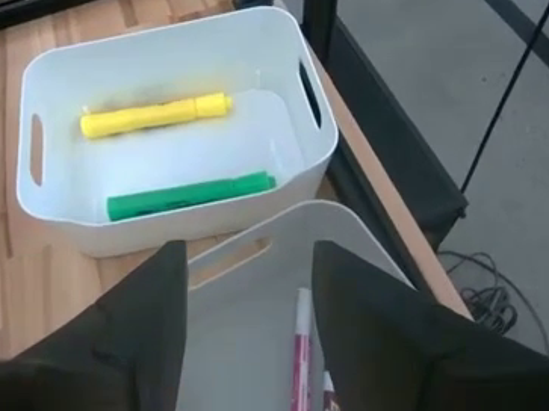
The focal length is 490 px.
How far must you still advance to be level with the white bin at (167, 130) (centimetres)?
That'd be 28.9 centimetres.

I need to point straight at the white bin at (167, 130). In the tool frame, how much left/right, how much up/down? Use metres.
It's 0.044 metres to the left and 0.048 metres down.

